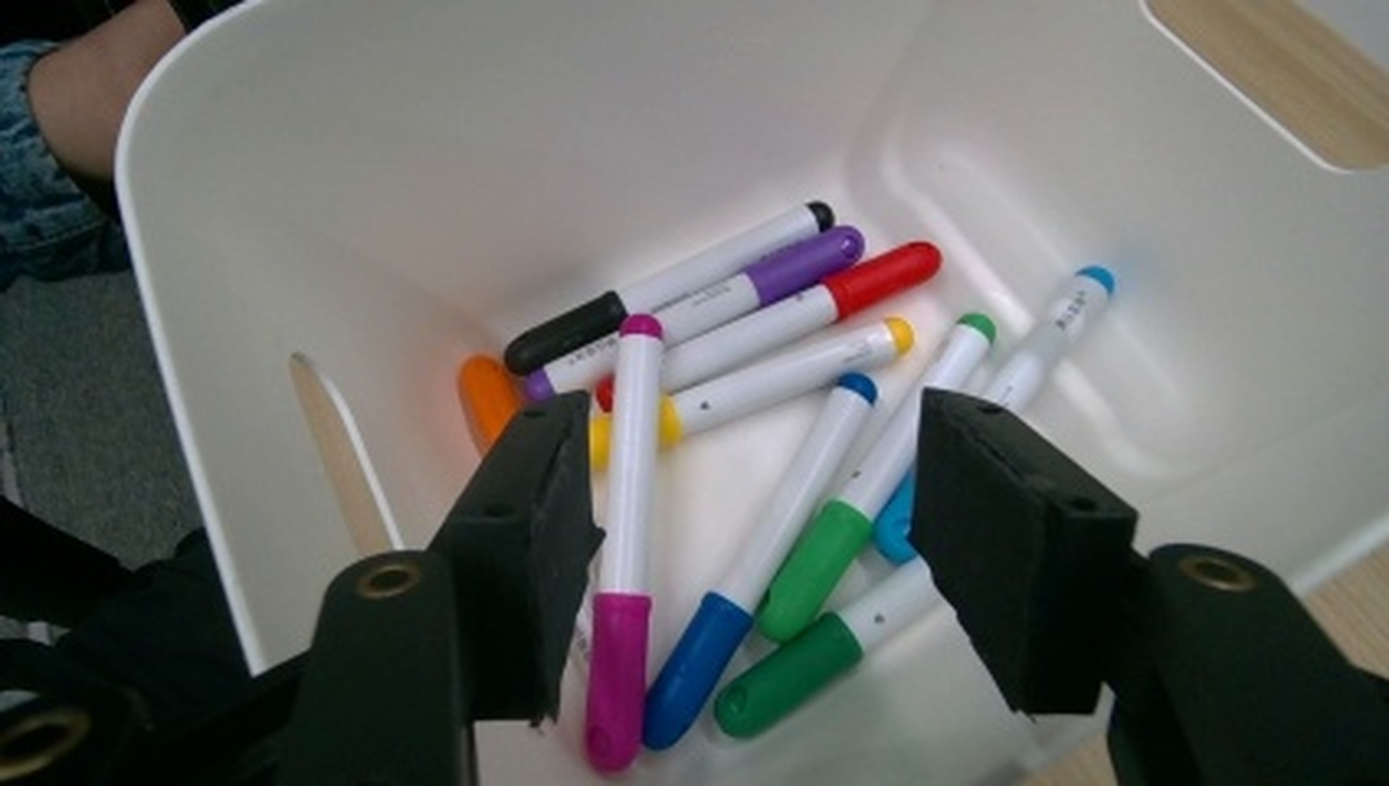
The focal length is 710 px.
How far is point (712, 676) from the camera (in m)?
0.210
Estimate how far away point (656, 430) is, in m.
0.235
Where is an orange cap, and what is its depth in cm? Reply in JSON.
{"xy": [489, 394], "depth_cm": 23.9}
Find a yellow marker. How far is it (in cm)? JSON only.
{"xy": [771, 374], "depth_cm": 24.5}
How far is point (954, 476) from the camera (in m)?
0.089
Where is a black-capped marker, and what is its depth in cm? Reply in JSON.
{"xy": [656, 302], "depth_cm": 25.7}
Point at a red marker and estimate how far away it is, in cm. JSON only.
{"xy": [853, 286], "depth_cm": 25.4}
